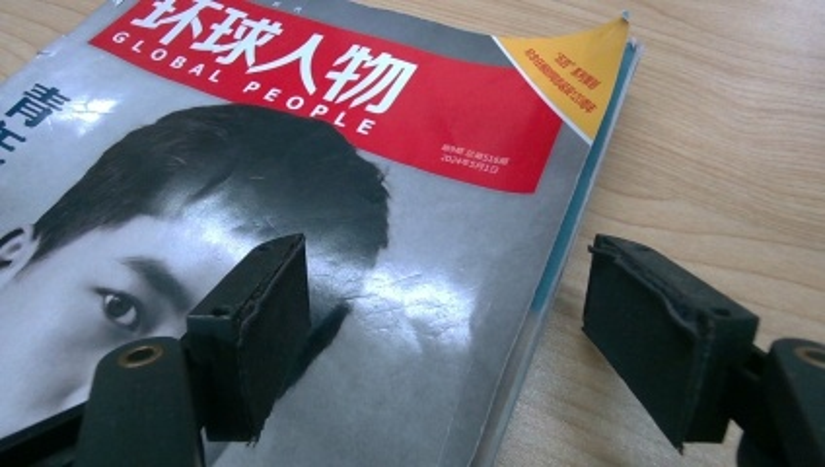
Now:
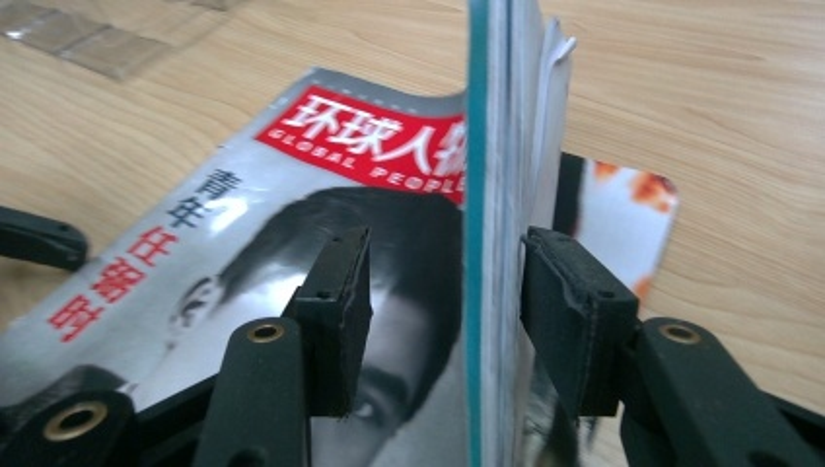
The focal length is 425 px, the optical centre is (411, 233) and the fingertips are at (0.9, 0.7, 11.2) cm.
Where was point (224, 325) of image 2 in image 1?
[39, 289]
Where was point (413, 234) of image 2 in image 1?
[293, 167]
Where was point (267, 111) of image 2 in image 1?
[108, 7]
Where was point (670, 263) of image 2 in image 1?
[601, 178]
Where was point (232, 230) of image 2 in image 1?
[55, 165]
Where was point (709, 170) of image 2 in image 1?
[646, 65]
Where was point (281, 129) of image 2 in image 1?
[126, 31]
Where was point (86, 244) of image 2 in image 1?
out of view
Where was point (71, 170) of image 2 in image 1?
out of view
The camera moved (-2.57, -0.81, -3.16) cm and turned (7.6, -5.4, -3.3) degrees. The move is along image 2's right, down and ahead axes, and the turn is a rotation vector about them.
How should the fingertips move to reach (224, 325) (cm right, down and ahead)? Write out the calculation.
Same point in image 1: (39, 289)
Lens distortion: small
With the camera's turn undone = (39, 289) rotated by (-7.6, 5.4, 3.3) degrees = (93, 322)
Disparity in x = 93 - 224 = -131 px
Pixels from centre = 93 - 411 = -318 px
Depth = (focal length · move right - pixels from centre · move ahead) / disparity = (425 · (-2.57) - (-318) · (-3.16)) / (-131) = (-1092.25 - 1004.88) / (-131) = -2097.13 / (-131) = 16.0 cm
Right of the camera = (x - centre x) · depth / focal length = (224 - 411) · 16.0 / 425 = -7.0 cm
Down from the camera = (y - centre y) · depth / focal length = (325 - 233) · 16.0 / 425 = 3.5 cm
Offset = (right, down, depth) - fingertips = (-7.0, 3.5, 16.0) - (0.9, 0.7, 11.2) = (-7.9, 2.8, 4.8) cm
Would closing now pinch that exact spot? no
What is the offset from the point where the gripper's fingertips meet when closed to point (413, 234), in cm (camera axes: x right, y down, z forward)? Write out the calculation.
Same point in image 1: (293, 167)
Lens distortion: small
With the camera's turn undone = (293, 167) rotated by (-7.6, 5.4, 3.3) degrees = (339, 219)
Disparity in x = 339 - 413 = -74 px
Pixels from centre = 339 - 411 = -72 px
Depth = (focal length · move right - pixels from centre · move ahead) / disparity = (425 · (-2.57) - (-72) · (-3.16)) / (-74) = (-1092.25 - 227.52) / (-74) = -1319.77 / (-74) = 17.8 cm
Right of the camera = (x - centre x) · depth / focal length = (413 - 411) · 17.8 / 425 = 0.1 cm
Down from the camera = (y - centre y) · depth / focal length = (234 - 233) · 17.8 / 425 = 0.0 cm
Offset = (right, down, depth) - fingertips = (0.1, 0.0, 17.8) - (0.9, 0.7, 11.2) = (-0.8, -0.7, 6.6) cm
Would closing now pinch that exact spot? no
